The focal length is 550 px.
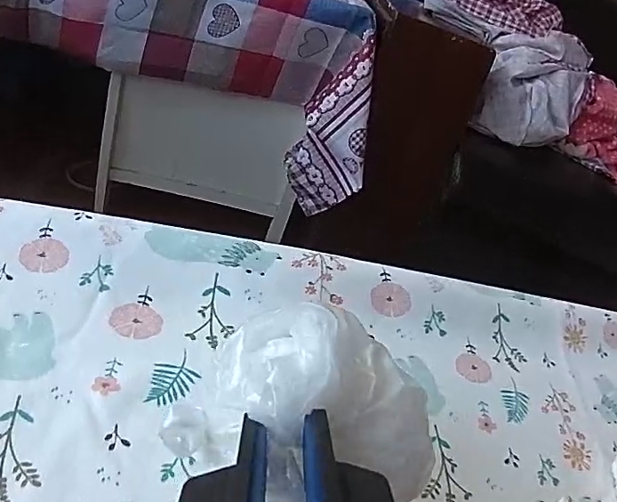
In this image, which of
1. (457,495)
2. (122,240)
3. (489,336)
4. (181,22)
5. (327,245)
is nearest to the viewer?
(457,495)

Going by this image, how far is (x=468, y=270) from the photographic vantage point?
105.5 cm

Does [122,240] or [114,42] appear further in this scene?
[114,42]

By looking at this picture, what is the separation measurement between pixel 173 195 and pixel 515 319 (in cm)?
92.5

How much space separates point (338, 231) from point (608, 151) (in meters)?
0.69

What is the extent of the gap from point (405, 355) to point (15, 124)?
1324 millimetres

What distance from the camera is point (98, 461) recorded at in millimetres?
176

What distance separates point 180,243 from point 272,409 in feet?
0.52

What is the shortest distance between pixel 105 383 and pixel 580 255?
1034 millimetres

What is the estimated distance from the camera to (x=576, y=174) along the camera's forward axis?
1.06 m

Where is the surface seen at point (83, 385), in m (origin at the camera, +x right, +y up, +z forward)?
(-0.089, -0.052, 0.199)

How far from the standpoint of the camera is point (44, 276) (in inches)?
9.13

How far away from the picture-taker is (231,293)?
26.4 cm

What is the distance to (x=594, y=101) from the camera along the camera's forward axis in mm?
1074

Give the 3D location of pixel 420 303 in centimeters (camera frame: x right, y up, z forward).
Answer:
(6.3, -2.8, 30.0)

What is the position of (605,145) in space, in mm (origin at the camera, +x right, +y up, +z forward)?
(694, 256, 1131)

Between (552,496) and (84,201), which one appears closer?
(552,496)

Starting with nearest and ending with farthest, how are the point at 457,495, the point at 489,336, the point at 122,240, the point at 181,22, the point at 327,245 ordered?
1. the point at 457,495
2. the point at 122,240
3. the point at 489,336
4. the point at 181,22
5. the point at 327,245

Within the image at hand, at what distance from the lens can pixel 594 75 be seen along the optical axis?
3.693ft

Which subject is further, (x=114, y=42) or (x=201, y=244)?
(x=114, y=42)

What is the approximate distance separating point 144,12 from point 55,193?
0.48m

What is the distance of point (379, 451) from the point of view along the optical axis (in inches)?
5.23

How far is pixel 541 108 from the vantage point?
3.231 ft
